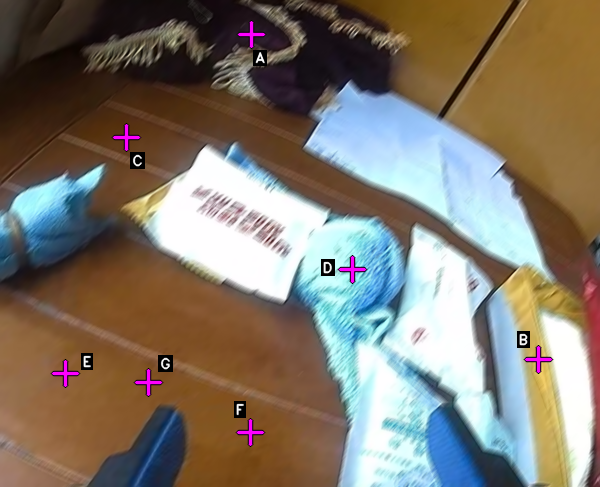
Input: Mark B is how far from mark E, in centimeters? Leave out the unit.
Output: 24.5
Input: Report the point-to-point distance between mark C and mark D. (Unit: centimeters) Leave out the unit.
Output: 19.1
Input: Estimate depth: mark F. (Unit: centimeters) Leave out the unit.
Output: 16.7
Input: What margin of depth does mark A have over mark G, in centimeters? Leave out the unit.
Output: 23.1
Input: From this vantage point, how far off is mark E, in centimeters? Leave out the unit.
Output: 15.1
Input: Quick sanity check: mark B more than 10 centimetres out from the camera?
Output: yes
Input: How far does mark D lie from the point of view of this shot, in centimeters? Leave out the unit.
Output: 20.2
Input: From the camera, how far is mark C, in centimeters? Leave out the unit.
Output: 28.1
